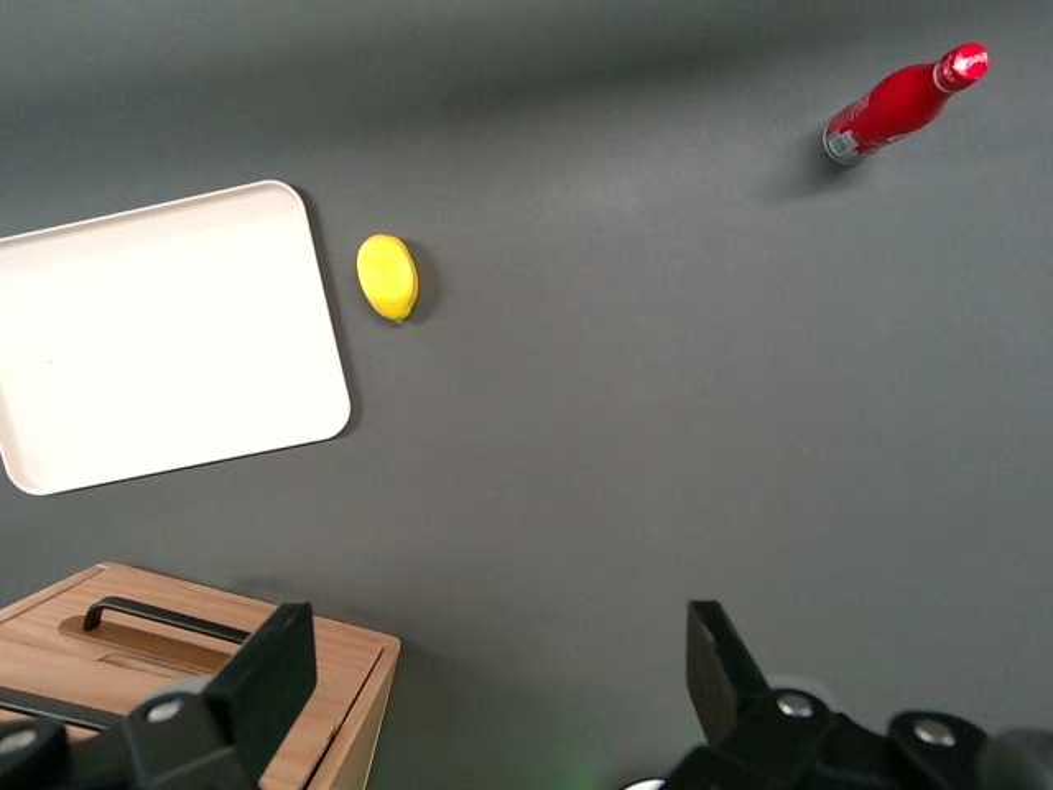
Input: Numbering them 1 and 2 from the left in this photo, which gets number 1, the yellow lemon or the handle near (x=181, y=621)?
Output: the handle
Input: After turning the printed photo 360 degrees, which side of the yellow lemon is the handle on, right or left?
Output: left
